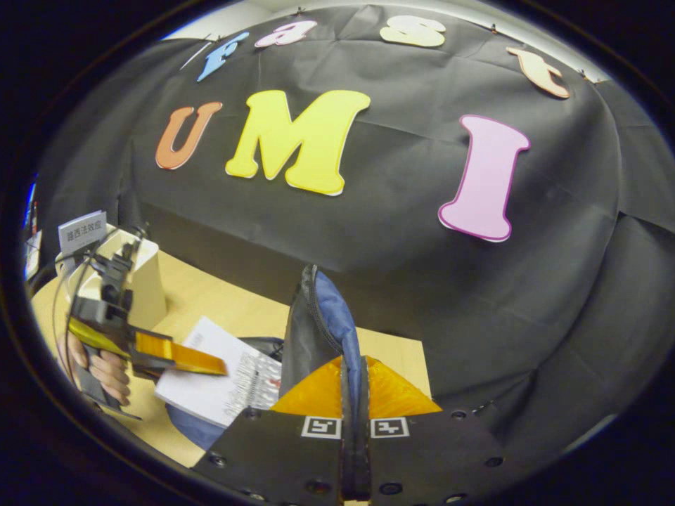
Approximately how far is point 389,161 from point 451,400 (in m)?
0.795

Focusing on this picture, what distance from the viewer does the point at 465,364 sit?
49.9 cm

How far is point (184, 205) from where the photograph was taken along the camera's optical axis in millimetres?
632

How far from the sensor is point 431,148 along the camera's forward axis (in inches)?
15.96

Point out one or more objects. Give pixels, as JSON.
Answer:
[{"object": "cream bookshelf", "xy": [142, 281]}, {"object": "patterned book", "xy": [216, 386]}]

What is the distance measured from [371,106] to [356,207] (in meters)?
0.278

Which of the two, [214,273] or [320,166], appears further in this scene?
[214,273]

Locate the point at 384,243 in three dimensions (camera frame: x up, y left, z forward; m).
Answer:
(0.024, -0.099, 0.482)

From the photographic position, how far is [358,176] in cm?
47.0

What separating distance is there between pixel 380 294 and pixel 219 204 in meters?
0.527

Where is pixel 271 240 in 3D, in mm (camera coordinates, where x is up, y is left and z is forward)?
(38, 166, 564)

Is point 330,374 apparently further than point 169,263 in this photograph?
No

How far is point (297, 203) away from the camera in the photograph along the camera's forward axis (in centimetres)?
52.7

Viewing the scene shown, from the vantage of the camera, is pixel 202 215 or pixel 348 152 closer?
pixel 348 152

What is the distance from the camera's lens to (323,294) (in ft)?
0.551

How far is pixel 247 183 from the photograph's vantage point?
21.86 inches

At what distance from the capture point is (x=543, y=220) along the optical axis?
34.9 cm

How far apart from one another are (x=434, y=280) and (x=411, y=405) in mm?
447
